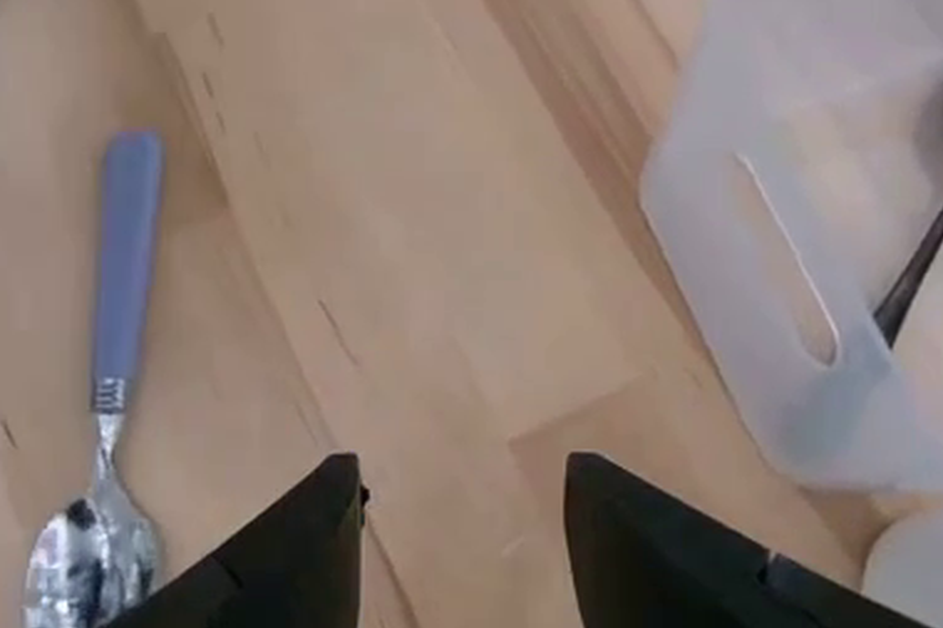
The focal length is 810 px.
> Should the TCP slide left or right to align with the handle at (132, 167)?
left
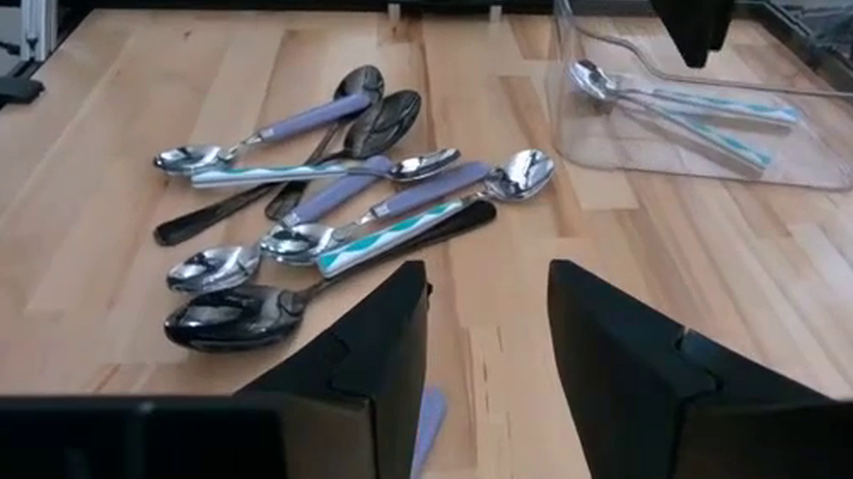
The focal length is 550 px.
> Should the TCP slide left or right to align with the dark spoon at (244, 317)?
left
